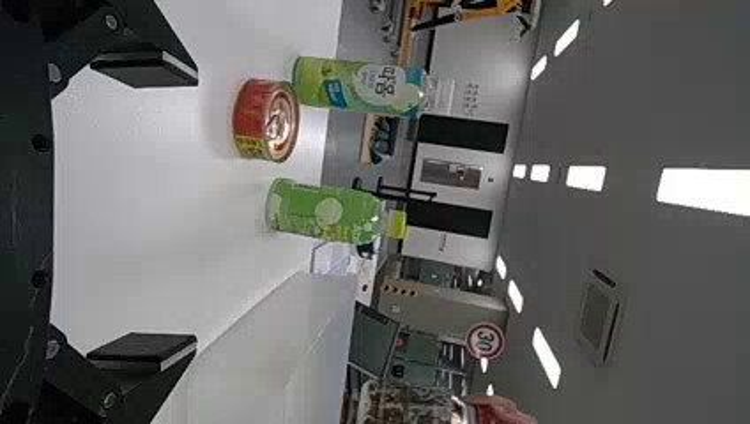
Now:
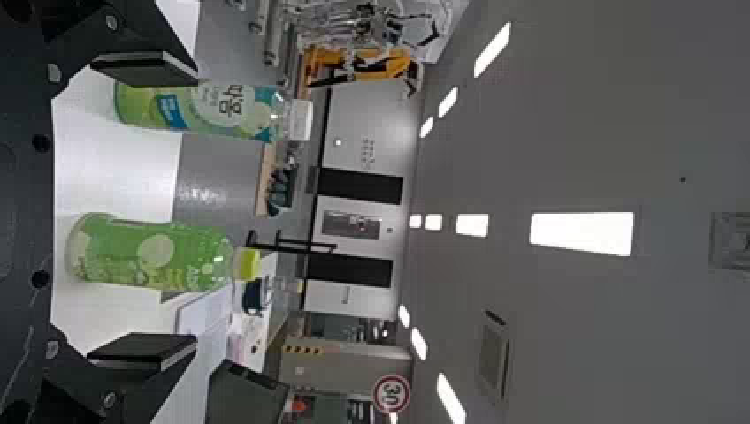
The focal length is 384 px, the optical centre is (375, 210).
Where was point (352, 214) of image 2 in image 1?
[452, 162]
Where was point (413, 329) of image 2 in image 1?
[509, 281]
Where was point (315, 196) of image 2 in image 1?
[415, 144]
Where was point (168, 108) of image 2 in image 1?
[334, 91]
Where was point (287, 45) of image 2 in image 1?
out of view
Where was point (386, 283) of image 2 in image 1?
[484, 233]
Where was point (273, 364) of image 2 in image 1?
[375, 301]
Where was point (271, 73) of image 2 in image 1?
[376, 18]
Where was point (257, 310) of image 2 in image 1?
[369, 253]
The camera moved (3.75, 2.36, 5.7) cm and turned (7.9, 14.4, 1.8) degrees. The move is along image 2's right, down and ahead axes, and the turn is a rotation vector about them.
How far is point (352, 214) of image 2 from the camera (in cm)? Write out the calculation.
Same point in image 1: (452, 162)
Lens distortion: small
Without the rotation = (452, 162) rotated by (-7.9, -14.4, -1.8) degrees = (353, 215)
Shift in x = 353 − 352 = 1 px, too small to triangulate
Depth ≈ 944.3 cm
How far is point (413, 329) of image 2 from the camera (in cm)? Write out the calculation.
Same point in image 1: (509, 281)
Lens distortion: small
Without the rotation = (509, 281) rotated by (-7.9, -14.4, -1.8) degrees = (413, 330)
Shift in y = 330 − 329 = 1 px, too small to triangulate
Depth ≈ 764.3 cm
